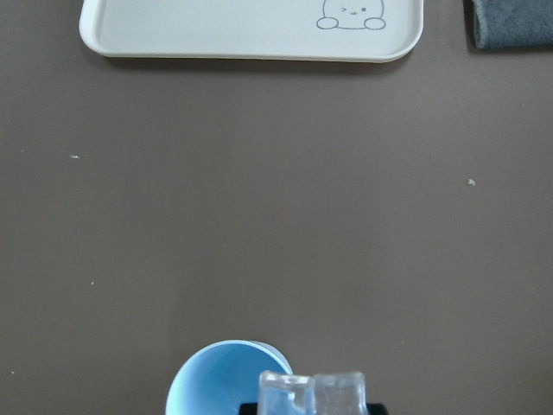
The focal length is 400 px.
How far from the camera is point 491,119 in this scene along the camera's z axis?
1.060ft

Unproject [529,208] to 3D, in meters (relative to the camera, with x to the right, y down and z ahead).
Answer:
(0.193, 0.002, 0.306)

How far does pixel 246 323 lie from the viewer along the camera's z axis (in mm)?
309

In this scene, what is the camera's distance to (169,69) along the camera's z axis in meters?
0.362

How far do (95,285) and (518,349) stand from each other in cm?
32.7

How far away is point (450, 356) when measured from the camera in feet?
0.952

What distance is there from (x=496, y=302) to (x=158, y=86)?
0.330m

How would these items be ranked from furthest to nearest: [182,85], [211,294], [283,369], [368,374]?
[182,85]
[211,294]
[368,374]
[283,369]

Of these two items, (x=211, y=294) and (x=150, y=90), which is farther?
(x=150, y=90)

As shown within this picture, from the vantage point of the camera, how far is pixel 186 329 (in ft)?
1.026

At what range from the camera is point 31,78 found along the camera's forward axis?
1.232 ft

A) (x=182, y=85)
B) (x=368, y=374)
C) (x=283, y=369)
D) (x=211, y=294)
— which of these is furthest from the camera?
(x=182, y=85)

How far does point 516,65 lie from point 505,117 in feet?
0.156

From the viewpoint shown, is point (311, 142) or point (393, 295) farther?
point (311, 142)

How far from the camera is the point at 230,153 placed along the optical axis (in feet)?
1.114

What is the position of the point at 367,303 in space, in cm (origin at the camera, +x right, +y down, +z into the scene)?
(6.8, 7.4, 30.4)

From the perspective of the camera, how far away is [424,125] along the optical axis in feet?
1.074

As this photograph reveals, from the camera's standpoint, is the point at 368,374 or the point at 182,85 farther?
the point at 182,85

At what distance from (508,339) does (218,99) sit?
0.974ft

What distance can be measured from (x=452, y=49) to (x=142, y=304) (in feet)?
1.093

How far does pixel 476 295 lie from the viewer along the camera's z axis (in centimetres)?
29.7

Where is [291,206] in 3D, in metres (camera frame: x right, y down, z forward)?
(0.011, 0.000, 0.325)

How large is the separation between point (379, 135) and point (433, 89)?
0.060 metres
